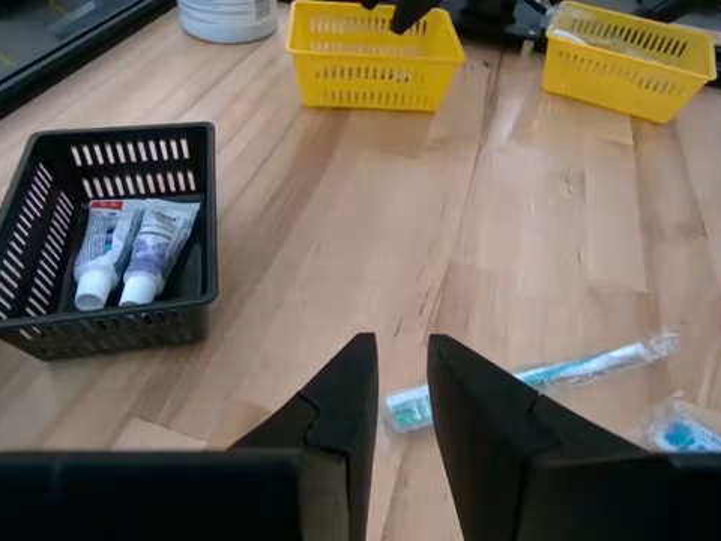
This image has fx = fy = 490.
Would the toothbrush at (582, 364) be more than 100 mm from the camera in this shot? True or false? true
Pixel (93, 257) vs pixel (541, 77), which is nearer the lens? pixel (93, 257)
camera to pixel (364, 242) longer than camera to pixel (80, 367)? True or false? true
How far is pixel (469, 292) from where the picture was taken in mm? 315 mm
The toothbrush at (582, 364) is how far from pixel (364, 242) in mm? 157 mm
how far apart pixel (682, 444) and pixel (469, 292)
Give it in mm. 138 mm
Pixel (664, 298) and pixel (682, 444): which one is nearer to the camera? pixel (682, 444)
